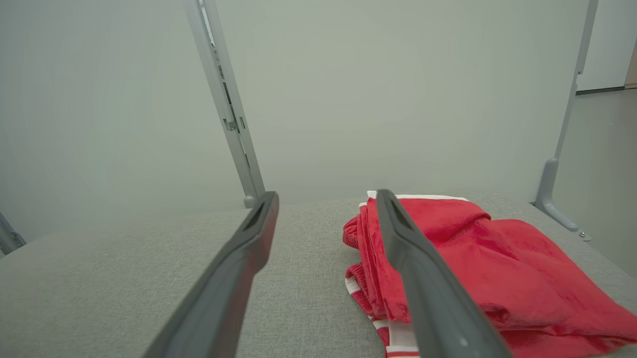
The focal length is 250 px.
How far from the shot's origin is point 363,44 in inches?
25.38

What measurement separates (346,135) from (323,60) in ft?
0.71

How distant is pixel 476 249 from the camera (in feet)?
0.79

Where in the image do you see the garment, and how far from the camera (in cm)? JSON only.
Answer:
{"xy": [487, 268], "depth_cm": 21.7}

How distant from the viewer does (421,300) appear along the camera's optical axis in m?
0.07

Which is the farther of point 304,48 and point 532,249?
point 304,48

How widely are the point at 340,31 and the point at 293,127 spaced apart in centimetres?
28.5

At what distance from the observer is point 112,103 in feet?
2.38

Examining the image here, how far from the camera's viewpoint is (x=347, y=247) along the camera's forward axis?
341 mm

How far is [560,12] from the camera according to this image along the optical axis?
0.59 meters

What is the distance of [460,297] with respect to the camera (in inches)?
2.43

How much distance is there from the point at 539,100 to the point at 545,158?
19.1 centimetres

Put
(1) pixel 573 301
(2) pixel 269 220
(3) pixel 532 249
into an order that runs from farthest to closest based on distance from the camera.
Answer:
(3) pixel 532 249 > (1) pixel 573 301 > (2) pixel 269 220

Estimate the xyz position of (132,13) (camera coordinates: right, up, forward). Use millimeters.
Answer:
(-492, 440, 627)

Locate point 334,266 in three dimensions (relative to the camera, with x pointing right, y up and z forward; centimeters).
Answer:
(2.1, -11.2, 31.1)

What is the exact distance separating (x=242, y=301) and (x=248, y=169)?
765 millimetres

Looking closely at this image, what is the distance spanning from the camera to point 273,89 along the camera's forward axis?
0.70 m

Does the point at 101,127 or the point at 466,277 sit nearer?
the point at 466,277
